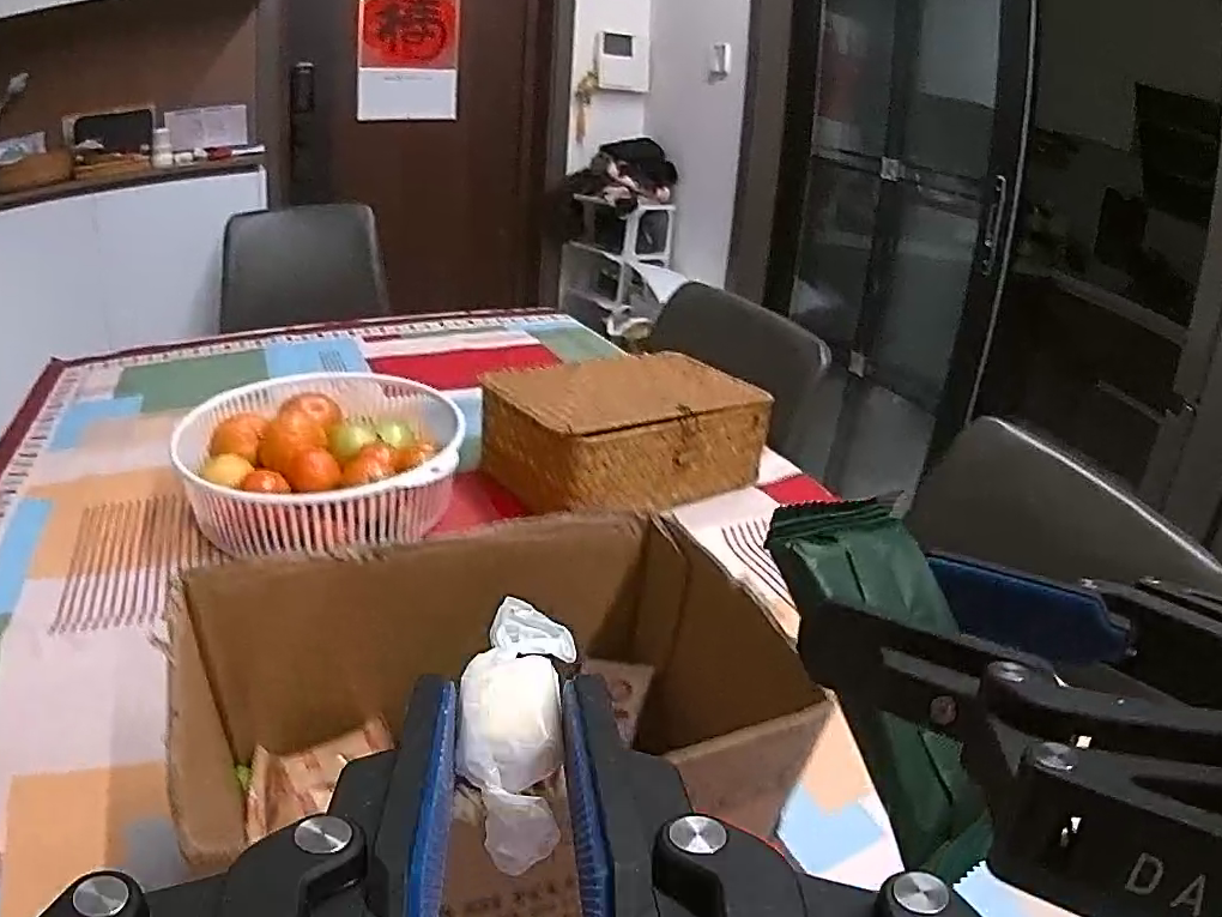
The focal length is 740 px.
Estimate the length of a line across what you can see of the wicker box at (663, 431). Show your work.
Physical span ≈ 28.0 cm
Edges: (482, 435), (767, 429)
Span in the image = sqrt((767 - 482)^2 + (435 - 429)^2) = 285 px
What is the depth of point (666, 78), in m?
2.07
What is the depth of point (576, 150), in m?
2.24
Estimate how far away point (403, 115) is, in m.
2.16
